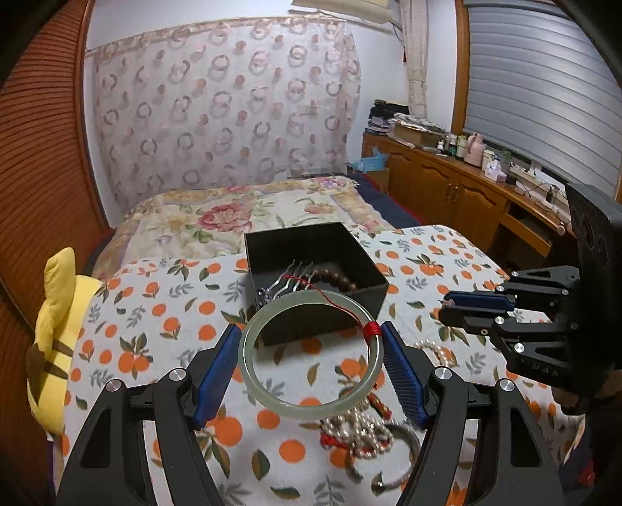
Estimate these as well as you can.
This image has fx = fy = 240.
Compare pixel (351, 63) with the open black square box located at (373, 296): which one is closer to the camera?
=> open black square box located at (373, 296)
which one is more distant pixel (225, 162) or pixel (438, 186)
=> pixel (225, 162)
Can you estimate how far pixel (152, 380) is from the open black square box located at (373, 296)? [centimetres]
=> 23.9
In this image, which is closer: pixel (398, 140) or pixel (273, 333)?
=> pixel (273, 333)
